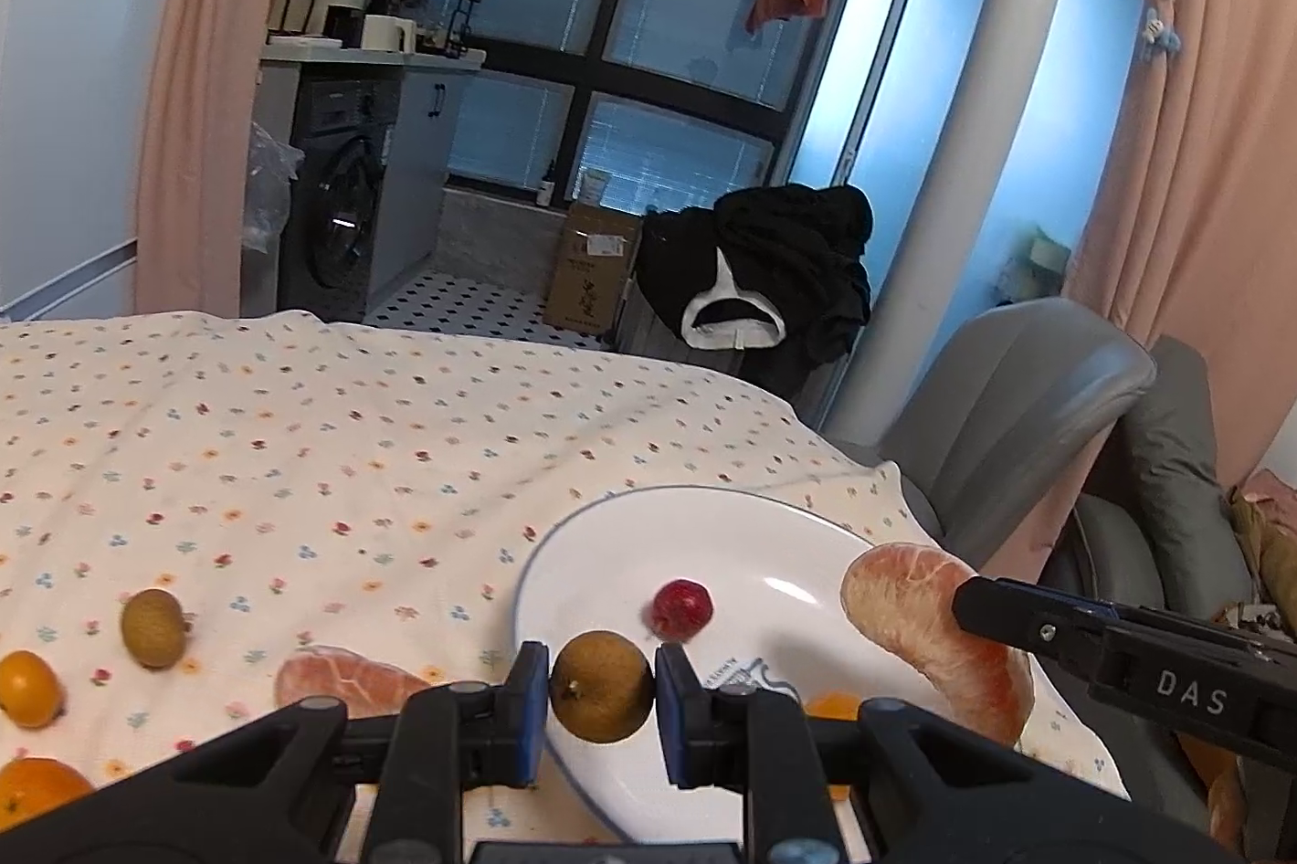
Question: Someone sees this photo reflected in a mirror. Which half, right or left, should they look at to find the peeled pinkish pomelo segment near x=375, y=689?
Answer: right

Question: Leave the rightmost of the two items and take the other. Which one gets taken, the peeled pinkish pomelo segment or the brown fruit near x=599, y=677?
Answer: the peeled pinkish pomelo segment

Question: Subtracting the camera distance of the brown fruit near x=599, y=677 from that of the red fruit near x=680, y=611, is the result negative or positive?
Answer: positive

